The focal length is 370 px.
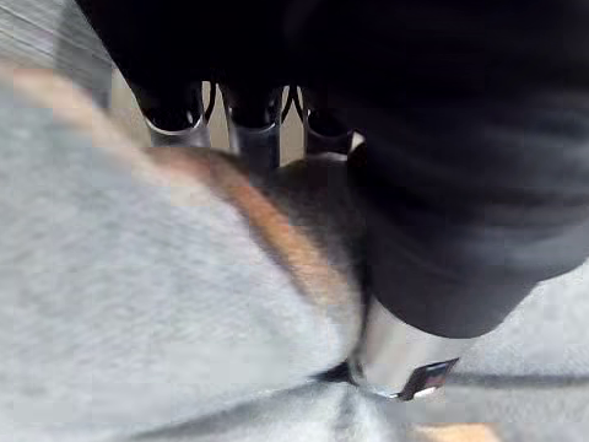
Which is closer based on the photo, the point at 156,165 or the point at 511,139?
the point at 511,139

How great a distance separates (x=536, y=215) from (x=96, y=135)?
0.097m

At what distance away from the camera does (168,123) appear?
125mm

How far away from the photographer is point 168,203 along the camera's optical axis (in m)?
0.092

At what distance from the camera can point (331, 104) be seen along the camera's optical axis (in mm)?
75

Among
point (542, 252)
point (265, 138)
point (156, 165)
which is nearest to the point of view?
point (542, 252)

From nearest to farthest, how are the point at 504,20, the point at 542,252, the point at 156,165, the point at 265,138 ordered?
the point at 504,20
the point at 542,252
the point at 156,165
the point at 265,138

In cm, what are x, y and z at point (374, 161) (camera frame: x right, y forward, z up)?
(1.6, 7.1, 1.1)

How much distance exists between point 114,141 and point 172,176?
0.049ft

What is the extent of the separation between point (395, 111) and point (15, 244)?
0.081 m

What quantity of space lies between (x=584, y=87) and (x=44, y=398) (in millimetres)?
117

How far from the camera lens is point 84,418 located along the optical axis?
0.090 meters

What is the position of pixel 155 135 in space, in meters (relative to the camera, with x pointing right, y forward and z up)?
(-0.044, 0.130, 0.027)

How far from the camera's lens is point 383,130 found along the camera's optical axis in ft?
0.224

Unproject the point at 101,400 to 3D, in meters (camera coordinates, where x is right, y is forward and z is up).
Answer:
(-0.045, 0.089, -0.042)

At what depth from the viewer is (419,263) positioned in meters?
0.070

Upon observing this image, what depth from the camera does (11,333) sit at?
8.2cm

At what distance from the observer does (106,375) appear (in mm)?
88

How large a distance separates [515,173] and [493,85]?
0.043ft

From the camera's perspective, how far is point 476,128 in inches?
2.15

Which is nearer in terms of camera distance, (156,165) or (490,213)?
(490,213)

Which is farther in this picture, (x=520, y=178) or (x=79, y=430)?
(x=79, y=430)
